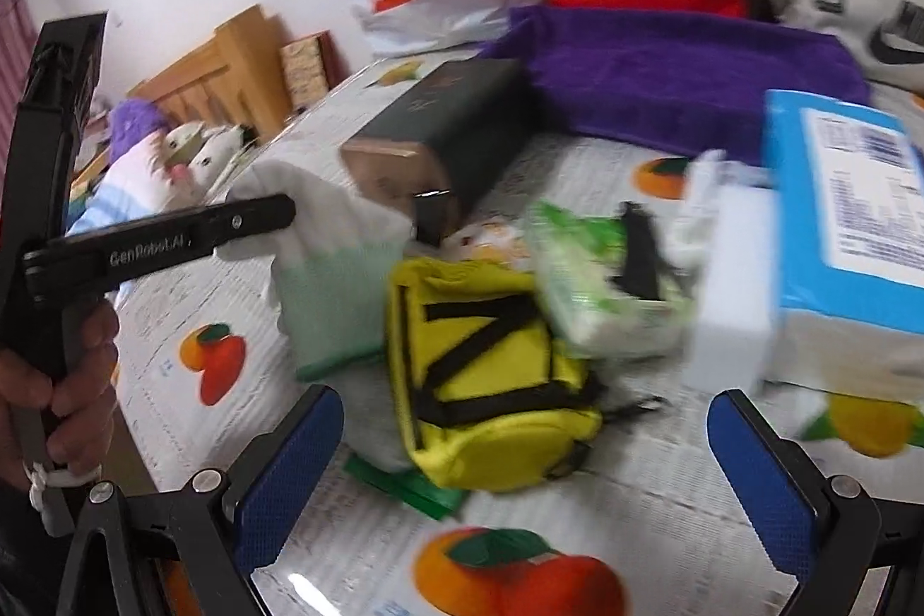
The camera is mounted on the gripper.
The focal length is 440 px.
<question>If I put my fingers on the right side of the blue tissue pack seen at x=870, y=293, from the camera's view, are they between the blue tissue pack and the yellow pouch? Answer in JSON.</question>
<answer>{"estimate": "no"}</answer>
<question>Which side of the yellow pouch, left or right in the camera view, faces away from the blue tissue pack? Answer in JSON.</question>
<answer>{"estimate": "left"}</answer>
